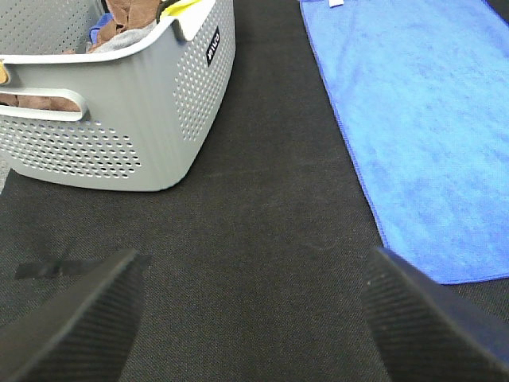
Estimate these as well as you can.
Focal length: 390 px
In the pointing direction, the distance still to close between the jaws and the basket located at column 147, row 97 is 0.27 m.
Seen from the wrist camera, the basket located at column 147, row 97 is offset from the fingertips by 0.09 m left.
